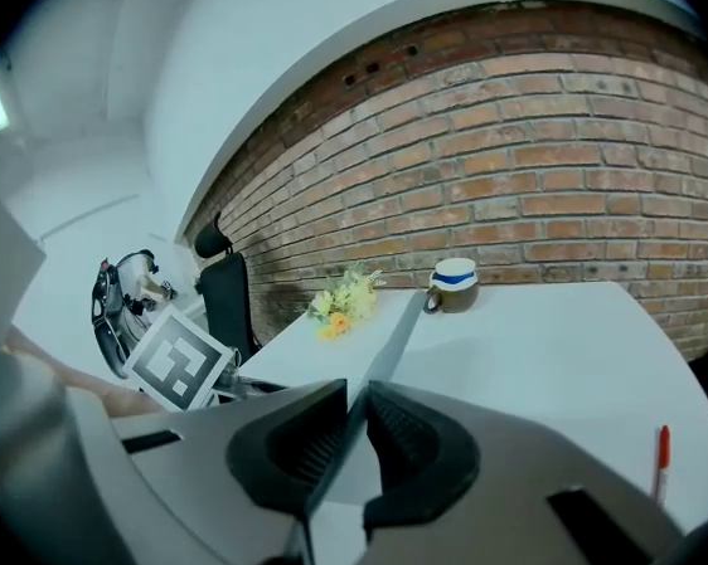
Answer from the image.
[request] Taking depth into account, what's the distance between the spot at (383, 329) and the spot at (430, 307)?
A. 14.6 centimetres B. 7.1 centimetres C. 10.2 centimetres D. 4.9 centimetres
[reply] C
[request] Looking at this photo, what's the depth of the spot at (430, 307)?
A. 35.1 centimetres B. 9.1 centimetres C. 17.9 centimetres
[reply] A
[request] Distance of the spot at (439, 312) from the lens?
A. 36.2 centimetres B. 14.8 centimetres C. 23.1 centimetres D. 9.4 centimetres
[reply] A
